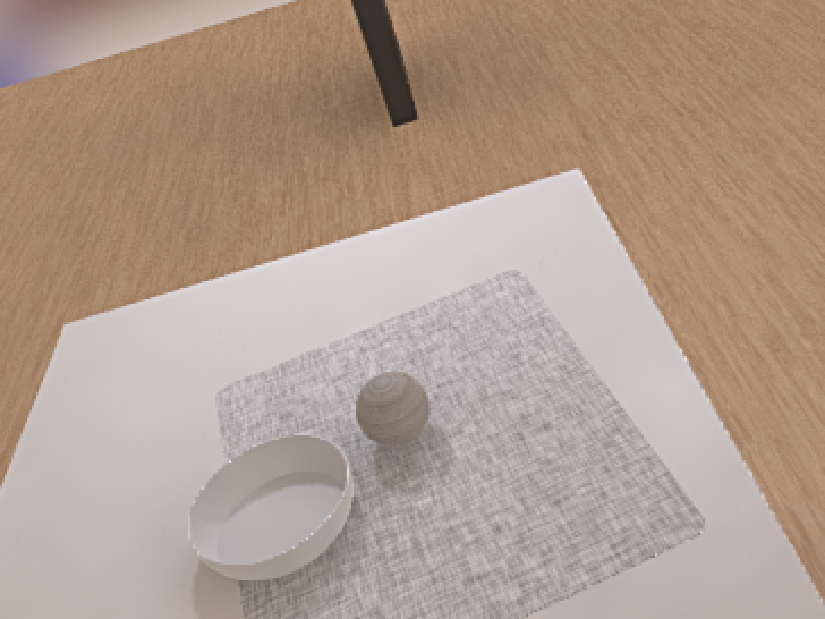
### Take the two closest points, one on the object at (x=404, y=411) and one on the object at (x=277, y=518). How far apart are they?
2.7 centimetres

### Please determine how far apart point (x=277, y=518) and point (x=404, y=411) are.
14.1 centimetres

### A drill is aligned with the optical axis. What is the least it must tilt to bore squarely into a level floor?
56°

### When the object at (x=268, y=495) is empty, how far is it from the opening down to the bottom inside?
3.4 centimetres

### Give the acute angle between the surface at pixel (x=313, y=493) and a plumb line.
90°

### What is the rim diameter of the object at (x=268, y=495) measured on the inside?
13.7 centimetres

